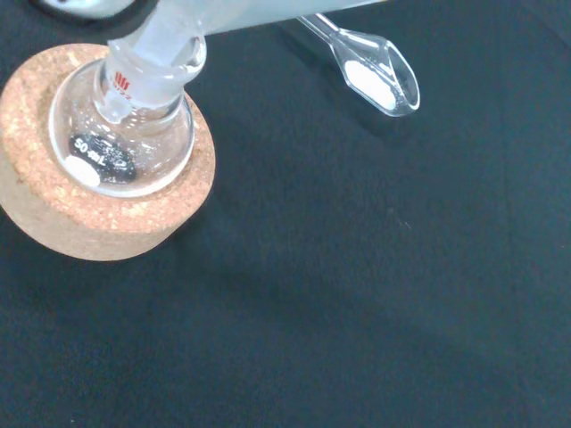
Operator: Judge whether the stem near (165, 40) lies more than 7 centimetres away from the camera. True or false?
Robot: True.
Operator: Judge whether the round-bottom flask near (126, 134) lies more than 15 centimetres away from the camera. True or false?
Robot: True.
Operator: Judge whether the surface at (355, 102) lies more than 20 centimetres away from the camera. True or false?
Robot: True.
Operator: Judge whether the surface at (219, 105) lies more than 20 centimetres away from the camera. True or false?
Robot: True.
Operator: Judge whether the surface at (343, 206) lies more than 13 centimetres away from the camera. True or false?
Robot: True.
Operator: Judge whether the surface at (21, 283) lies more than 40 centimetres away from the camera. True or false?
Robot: False.
